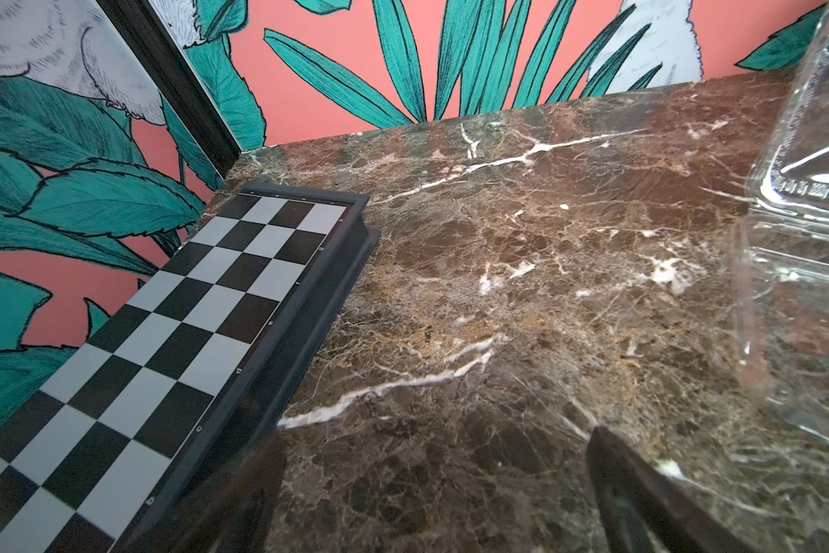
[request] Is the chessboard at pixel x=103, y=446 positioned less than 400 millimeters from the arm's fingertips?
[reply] Yep.
